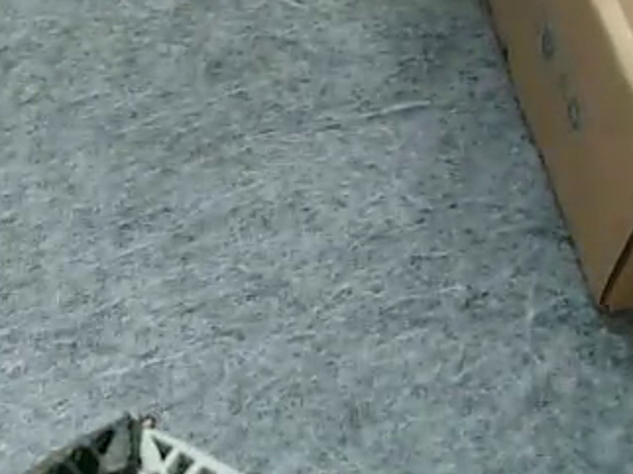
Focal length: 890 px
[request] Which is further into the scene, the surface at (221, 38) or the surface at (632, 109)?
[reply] The surface at (221, 38)
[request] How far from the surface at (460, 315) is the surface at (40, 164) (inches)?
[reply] 5 inches
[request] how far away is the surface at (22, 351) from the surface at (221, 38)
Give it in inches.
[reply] 5 inches
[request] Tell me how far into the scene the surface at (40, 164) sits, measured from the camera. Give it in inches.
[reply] 10 inches
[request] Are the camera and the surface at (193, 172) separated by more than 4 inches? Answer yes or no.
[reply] Yes
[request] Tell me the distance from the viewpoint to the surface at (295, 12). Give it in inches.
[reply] 11 inches
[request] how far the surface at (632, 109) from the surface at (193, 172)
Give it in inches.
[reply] 4 inches
